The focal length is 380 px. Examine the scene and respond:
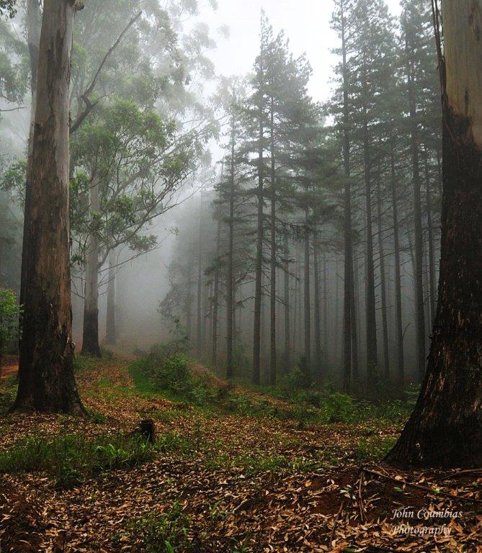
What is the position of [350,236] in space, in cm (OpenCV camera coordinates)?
(491, -179, 1720)

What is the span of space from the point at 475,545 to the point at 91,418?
654 centimetres

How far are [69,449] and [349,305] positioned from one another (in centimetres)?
1341

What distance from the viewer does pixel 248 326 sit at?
4325cm

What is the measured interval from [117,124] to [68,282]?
1186 cm

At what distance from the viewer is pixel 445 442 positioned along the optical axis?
3.16 m

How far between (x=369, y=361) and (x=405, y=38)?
567 inches

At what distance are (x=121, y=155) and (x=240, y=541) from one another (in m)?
17.7

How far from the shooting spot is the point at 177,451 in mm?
5309

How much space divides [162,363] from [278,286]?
24.4 meters

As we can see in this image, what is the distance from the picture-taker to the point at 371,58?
680 inches

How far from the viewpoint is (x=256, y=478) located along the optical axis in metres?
3.84

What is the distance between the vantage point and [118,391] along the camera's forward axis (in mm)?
11398

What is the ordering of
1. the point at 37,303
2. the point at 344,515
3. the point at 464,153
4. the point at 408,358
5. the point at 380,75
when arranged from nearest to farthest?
the point at 344,515 → the point at 464,153 → the point at 37,303 → the point at 380,75 → the point at 408,358

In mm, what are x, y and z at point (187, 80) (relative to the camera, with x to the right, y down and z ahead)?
(-3329, -12260, 23953)

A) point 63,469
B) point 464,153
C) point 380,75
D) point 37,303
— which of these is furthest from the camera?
point 380,75

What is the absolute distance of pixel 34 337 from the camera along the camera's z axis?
7.26 m

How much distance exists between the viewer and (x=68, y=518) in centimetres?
345

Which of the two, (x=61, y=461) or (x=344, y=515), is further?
(x=61, y=461)

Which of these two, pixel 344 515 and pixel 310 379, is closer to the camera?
pixel 344 515

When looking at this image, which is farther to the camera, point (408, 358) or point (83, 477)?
point (408, 358)

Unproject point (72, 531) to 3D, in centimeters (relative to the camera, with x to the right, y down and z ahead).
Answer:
(-142, 215, 323)

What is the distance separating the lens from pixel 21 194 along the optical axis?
17.0 metres
